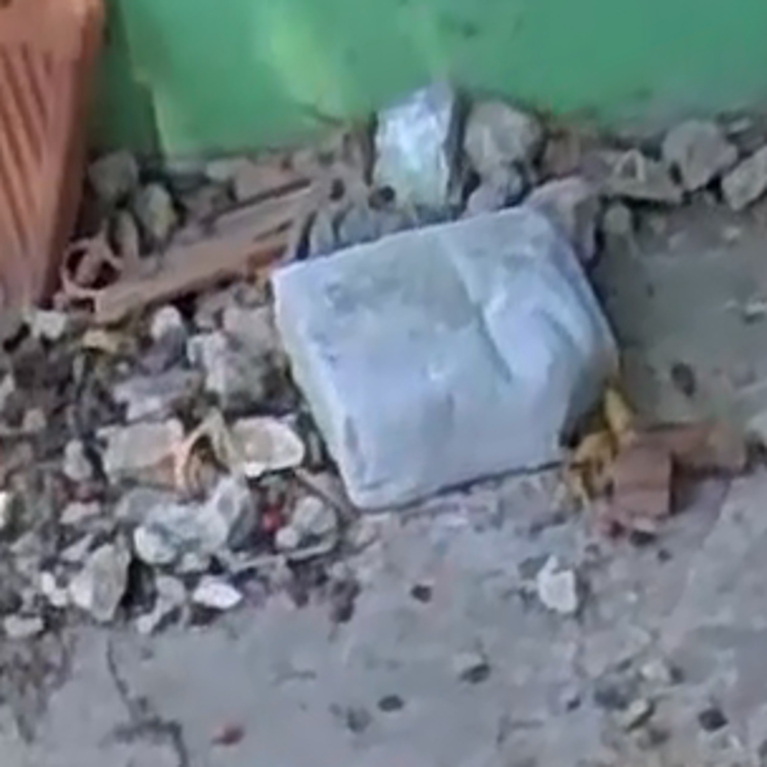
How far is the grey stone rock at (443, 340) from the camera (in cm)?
147.0
